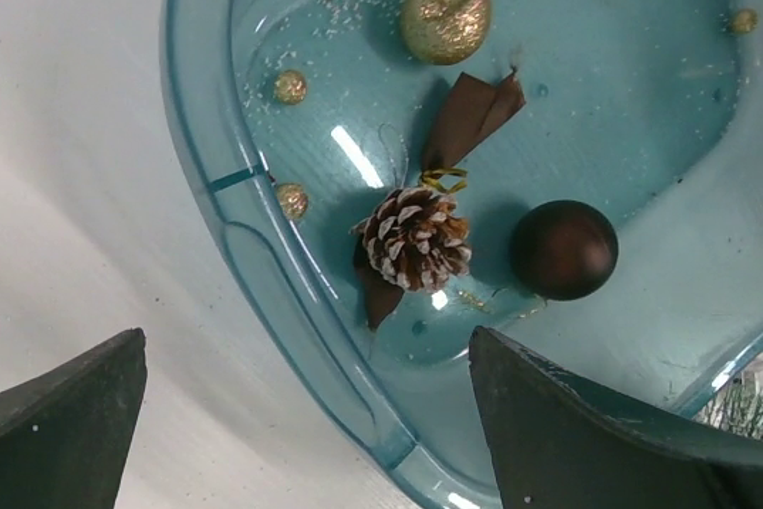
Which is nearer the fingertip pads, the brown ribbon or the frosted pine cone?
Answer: the frosted pine cone
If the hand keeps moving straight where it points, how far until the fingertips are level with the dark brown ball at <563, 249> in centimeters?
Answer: 8.3 centimeters
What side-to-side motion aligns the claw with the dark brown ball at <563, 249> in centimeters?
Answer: 11.3 centimeters right
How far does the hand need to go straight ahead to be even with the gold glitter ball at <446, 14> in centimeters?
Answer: 14.4 centimeters
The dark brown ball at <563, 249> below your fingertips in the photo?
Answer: no
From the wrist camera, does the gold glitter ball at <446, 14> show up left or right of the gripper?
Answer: right
